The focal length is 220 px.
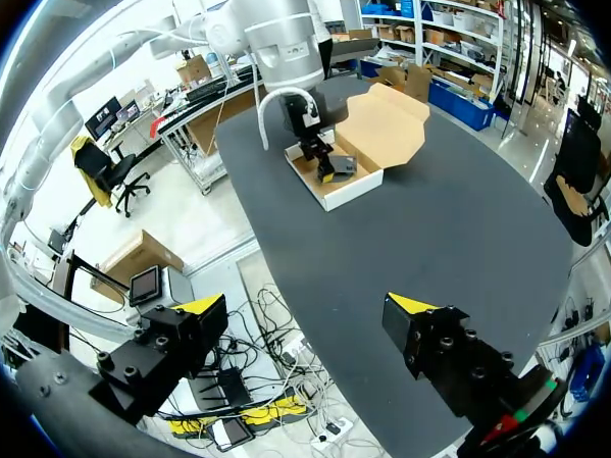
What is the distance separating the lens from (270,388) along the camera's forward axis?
2.555ft

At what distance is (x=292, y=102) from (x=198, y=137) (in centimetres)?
157.9

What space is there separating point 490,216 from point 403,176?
224mm

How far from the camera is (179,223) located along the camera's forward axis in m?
1.58

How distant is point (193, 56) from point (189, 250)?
6.579ft

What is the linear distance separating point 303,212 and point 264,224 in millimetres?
83

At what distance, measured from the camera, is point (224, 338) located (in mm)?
930

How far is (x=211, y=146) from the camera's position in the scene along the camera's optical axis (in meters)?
1.63

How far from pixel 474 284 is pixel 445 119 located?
0.56 metres

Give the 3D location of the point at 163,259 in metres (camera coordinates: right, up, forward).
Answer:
(-0.874, -0.193, 1.109)

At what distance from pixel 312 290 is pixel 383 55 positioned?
359.9cm

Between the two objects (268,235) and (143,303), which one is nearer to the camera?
(268,235)

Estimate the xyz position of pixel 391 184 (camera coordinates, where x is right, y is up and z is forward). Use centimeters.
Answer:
(18.5, 9.6, 43.1)

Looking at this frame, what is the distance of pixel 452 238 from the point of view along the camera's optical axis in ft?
1.10

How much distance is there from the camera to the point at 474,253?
1.006 feet

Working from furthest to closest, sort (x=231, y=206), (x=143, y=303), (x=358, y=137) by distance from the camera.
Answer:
(x=231, y=206) > (x=143, y=303) > (x=358, y=137)

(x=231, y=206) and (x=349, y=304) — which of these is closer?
(x=349, y=304)

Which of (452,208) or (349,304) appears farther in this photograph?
(452,208)

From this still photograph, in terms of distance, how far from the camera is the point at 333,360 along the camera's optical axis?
274mm

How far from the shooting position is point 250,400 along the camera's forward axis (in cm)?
73.7

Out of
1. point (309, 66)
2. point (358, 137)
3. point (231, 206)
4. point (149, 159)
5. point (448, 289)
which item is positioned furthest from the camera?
point (149, 159)

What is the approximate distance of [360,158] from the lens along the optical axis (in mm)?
468

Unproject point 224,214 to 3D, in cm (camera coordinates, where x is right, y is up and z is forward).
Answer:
(-59.8, 10.4, 151.7)
